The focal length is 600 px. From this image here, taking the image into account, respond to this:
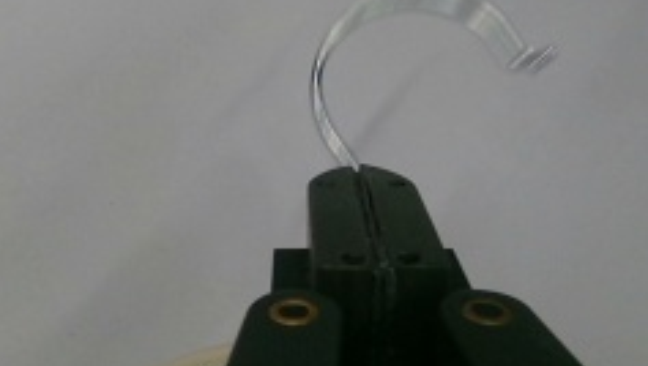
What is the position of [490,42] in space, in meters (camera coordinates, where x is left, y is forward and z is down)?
(-0.054, 0.197, -0.046)

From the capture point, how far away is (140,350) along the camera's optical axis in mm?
152

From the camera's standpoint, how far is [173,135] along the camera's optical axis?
0.182m

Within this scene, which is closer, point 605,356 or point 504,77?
point 605,356

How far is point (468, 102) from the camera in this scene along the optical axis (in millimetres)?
186

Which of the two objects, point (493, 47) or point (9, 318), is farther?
point (493, 47)

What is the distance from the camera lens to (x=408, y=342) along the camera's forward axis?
77mm

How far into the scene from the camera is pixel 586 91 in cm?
18.8

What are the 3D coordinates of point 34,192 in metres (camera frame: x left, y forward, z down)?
(0.087, 0.173, 0.003)

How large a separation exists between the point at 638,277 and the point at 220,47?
5.60 inches

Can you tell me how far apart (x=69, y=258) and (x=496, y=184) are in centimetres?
12.3

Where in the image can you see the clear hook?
(400,6)

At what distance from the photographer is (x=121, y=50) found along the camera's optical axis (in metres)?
0.196

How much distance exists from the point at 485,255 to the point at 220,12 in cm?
11.9

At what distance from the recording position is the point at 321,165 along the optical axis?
0.177 m

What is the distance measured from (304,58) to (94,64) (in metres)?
0.070

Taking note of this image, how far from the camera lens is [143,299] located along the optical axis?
159 mm
